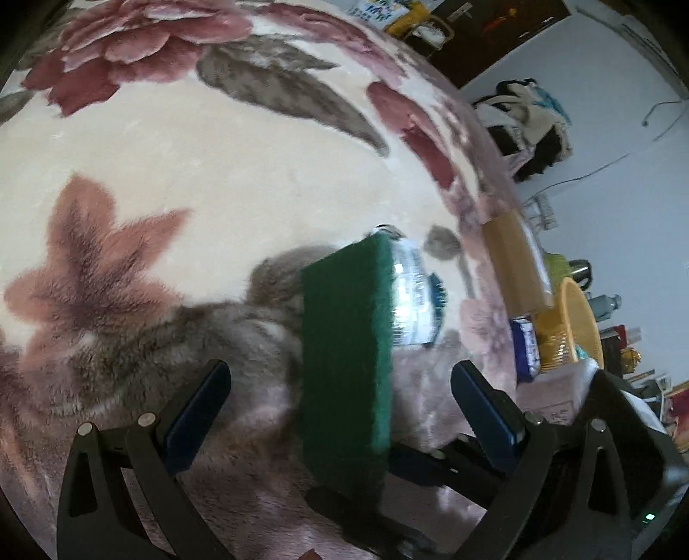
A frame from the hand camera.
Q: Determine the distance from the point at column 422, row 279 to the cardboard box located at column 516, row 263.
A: 0.259m
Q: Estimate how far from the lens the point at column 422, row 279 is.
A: 0.224m
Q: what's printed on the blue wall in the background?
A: nothing, the wall looks plain
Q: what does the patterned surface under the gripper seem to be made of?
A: it looks like a soft, fuzzy fabric, like a plush blanket.
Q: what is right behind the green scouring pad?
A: a shiny, silvery clear object
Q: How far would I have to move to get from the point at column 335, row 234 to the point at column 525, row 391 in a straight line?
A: 0.374m
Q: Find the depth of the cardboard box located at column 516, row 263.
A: 0.366m
